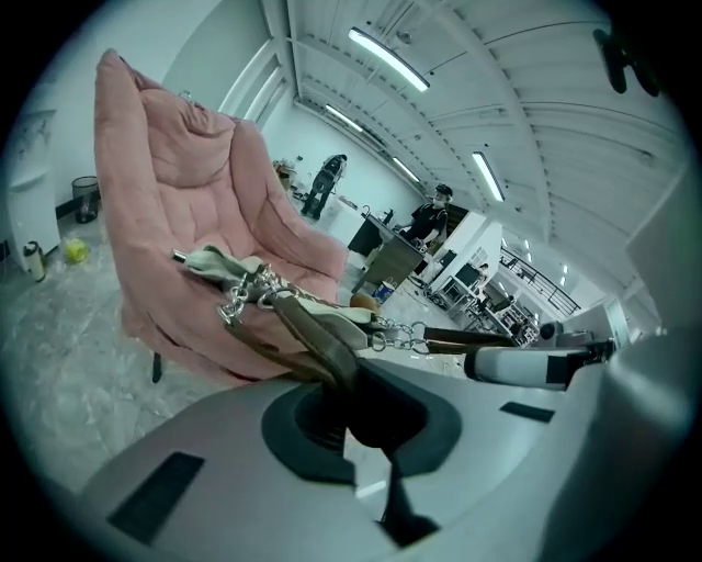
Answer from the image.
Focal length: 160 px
[request] Length of the straight line joining the point at 358,269 and the point at 342,216? Use cm. Reply in plain English.
[reply] 117 centimetres
[request] Length of the straight line joining the point at 274,247 and the point at 205,203? Use cm. Reply in plain English.
[reply] 28 centimetres
[request] Length of the straight line joining the point at 283,239 and the point at 400,308? Use cm. Reply in plain English.
[reply] 196 centimetres
[request] Work out how far the point at 342,216 is from the camera's viewpoint. Use cm. Reply in plain English.
[reply] Looks like 291 centimetres.
[request] What's the distance from my viewpoint to the point at 358,269? Use cm. Reply in plain English.
[reply] 237 centimetres, roughly.
[request] Depth of the point at 283,239 from the viewer? Use cm. Reply in plain English.
[reply] I'd estimate 59 centimetres.
[request] What depth does the camera see the point at 274,247 at? Use cm. Reply in plain English.
[reply] Depth: 59 centimetres.
[request] Which is closer to the camera if you compare the point at 205,203 and the point at 486,199? Reply in plain English.
[reply] The point at 205,203 is closest.
